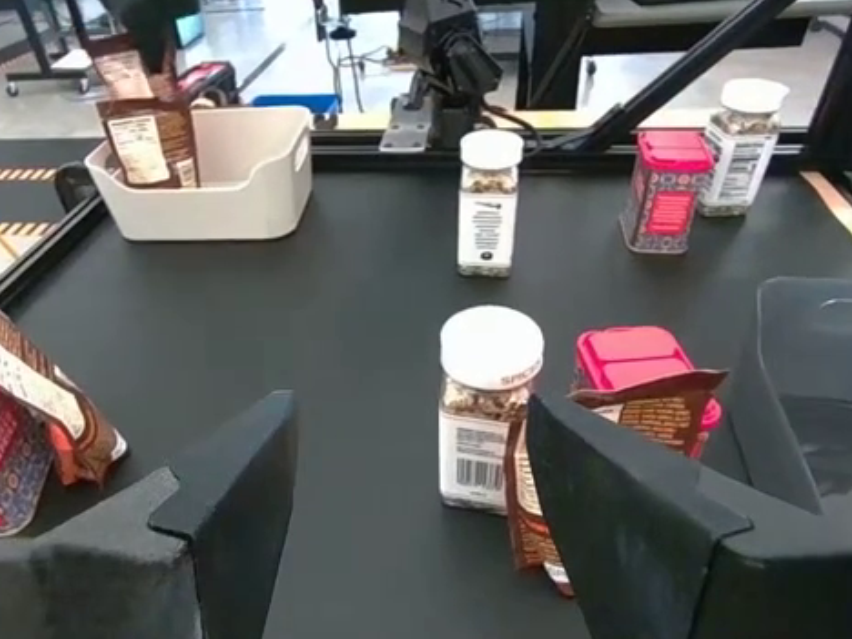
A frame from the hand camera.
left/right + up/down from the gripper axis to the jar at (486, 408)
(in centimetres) right by 4.8 cm, down by 6.9 cm
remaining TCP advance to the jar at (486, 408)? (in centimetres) roughly 13.8 cm
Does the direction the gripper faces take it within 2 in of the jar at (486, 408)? no
